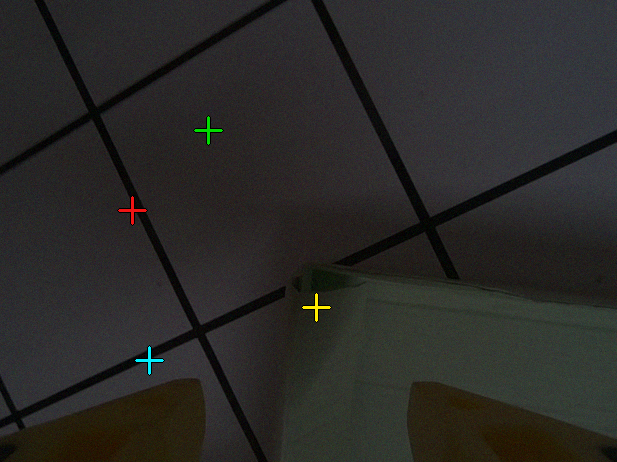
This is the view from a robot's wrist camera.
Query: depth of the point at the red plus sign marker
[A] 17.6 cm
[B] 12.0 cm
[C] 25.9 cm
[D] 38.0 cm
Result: [A] 17.6 cm
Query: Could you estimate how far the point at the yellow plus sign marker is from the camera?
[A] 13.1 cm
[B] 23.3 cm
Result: [A] 13.1 cm
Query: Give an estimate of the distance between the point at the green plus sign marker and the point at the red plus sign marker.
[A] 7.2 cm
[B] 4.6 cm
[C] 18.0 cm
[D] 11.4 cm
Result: [B] 4.6 cm
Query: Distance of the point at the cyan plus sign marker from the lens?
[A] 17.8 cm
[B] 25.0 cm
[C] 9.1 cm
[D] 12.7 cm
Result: [A] 17.8 cm
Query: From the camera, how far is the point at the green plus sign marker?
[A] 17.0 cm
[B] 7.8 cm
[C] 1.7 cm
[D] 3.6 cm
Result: [A] 17.0 cm
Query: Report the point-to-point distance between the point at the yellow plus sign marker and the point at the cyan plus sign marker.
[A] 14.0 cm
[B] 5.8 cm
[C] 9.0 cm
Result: [C] 9.0 cm
